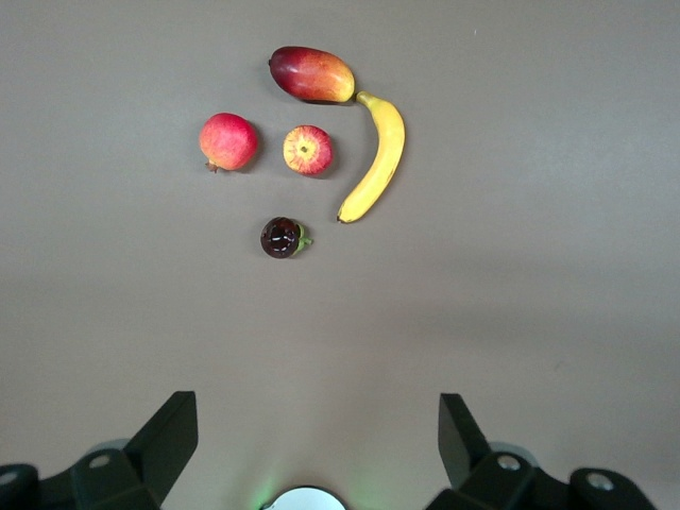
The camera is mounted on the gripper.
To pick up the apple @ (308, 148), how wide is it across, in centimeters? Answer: Something like 6.9 cm.
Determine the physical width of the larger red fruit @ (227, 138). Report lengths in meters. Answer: Somewhere near 0.079 m.
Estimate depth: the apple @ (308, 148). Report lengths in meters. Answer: It's about 0.564 m away.
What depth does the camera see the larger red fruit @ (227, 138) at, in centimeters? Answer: Looks like 56.4 cm.
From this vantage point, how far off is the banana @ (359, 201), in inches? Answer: 23.7 in.
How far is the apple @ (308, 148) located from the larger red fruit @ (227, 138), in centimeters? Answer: It comes to 11.2 cm.
